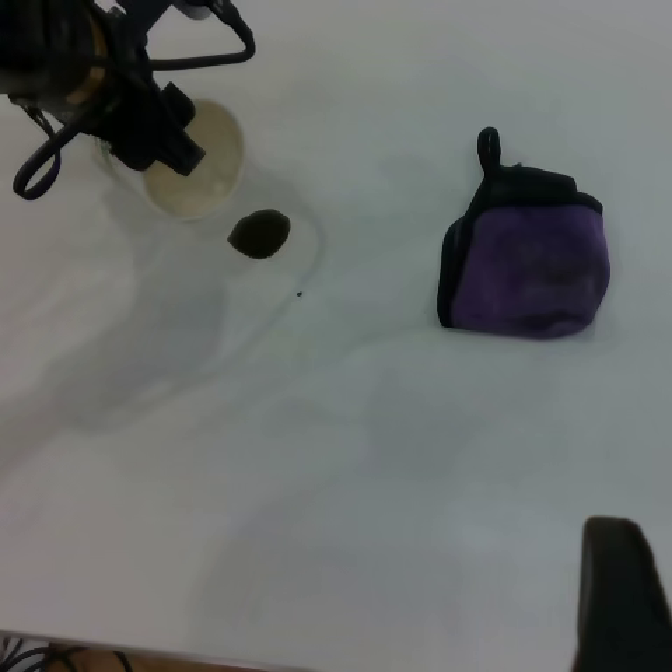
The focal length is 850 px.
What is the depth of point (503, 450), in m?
0.516
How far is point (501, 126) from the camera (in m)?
0.651
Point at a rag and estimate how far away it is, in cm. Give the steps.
Location: (532, 268)
Opposite edges: (454, 222), (610, 274)
Size in pixels = sqrt((610 - 454)^2 + (274 - 222)^2) = 164 px
Physical size ≈ 11.3 cm
Distance from the camera = focal length * physical size / size in pixels = 850 * 11.3 / 164 = 58.6 cm
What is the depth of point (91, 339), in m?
0.584
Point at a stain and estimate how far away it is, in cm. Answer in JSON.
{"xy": [262, 233], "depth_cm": 61.9}
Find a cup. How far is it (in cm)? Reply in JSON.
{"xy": [216, 177], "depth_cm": 61.3}
